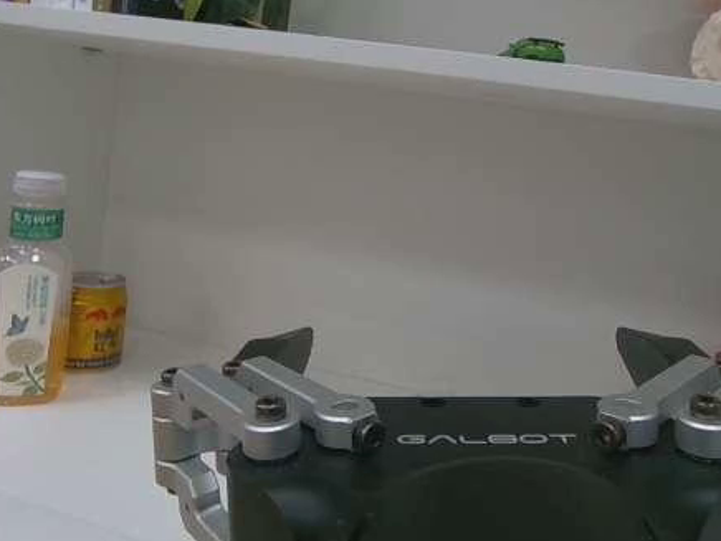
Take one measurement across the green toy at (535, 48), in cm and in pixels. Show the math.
Physical size ≈ 4.3 cm
Endpoints: (508, 47), (565, 51)
Size in the image = √((565 − 508)² + (51 − 47)²) = 57 px
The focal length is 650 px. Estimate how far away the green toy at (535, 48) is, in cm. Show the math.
Depth = focal length × physical size ÷ size in the image = 650 × 4.3 ÷ 57 = 49.0 cm
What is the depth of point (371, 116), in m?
0.713
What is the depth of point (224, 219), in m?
0.761
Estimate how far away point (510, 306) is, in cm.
69.3
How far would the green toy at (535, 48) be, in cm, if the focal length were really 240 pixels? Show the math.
Depth = focal length × physical size ÷ size in the image = 240 × 4.3 ÷ 57 = 18.1 cm
